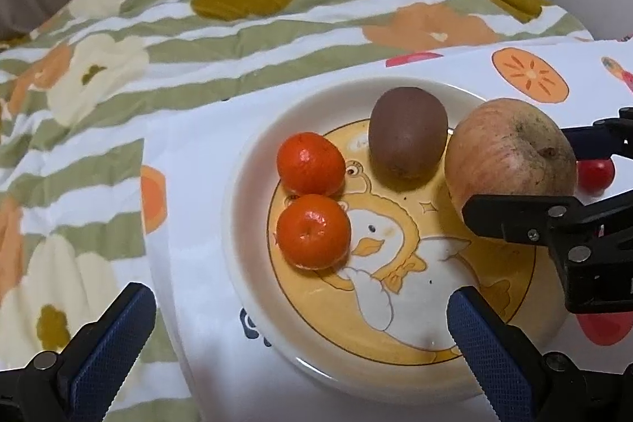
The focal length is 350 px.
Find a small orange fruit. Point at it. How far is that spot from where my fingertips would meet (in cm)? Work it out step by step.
Where the fingertips would meet: pixel (301, 279), depth ≈ 13.1 cm
Small orange fruit: pixel (312, 227), depth ≈ 16.2 cm
Ahead = object depth - fingertip depth = 16.2 - 13.1 = 3.1 cm
Right of the fingertips ≈ 0.5 cm
Down from the fingertips ≈ -1.6 cm
Total distance = sqrt(ahead^2 + right^2 + down^2) = sqrt(3.1^2 + 0.5^2 + (-1.6)^2) = 3.5 cm
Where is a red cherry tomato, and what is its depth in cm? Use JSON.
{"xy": [594, 174], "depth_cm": 18.4}
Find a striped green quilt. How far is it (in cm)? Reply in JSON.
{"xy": [39, 200], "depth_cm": 48.3}
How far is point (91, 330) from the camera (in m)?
0.078
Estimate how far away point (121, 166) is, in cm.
49.6
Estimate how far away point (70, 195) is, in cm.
48.0
